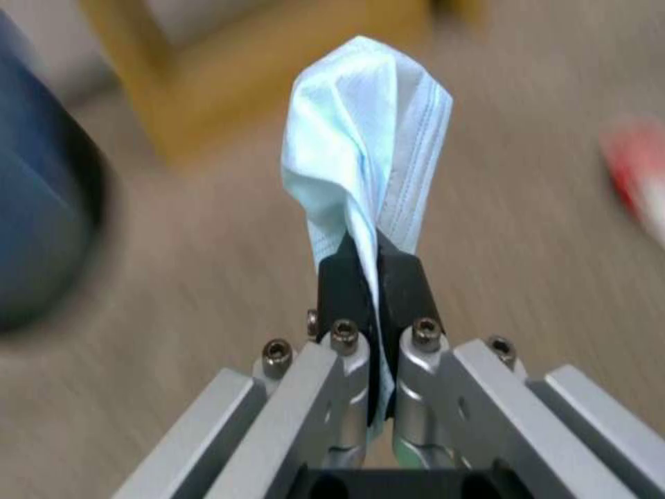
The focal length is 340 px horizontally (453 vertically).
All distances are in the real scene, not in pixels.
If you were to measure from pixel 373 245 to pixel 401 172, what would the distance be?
0.030 m

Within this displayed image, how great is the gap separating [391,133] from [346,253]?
0.041 metres

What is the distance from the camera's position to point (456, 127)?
55.0 centimetres

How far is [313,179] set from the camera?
13.1cm

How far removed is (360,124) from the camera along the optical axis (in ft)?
0.429

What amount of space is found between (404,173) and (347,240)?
0.032 meters

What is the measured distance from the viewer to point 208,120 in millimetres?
671

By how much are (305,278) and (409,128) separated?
1.057 feet

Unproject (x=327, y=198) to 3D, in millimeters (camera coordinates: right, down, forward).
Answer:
(-3, -15, 133)

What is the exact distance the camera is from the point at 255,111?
0.677m

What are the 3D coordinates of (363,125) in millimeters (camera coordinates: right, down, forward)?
(11, -36, 131)

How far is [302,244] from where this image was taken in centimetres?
47.5

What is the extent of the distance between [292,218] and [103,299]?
0.297 m

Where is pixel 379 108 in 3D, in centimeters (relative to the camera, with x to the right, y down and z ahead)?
(1.7, -4.1, 13.1)

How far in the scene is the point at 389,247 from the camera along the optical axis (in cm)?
12.6

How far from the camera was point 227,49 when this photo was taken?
2.379 ft

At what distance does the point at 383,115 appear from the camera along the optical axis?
13.1 cm
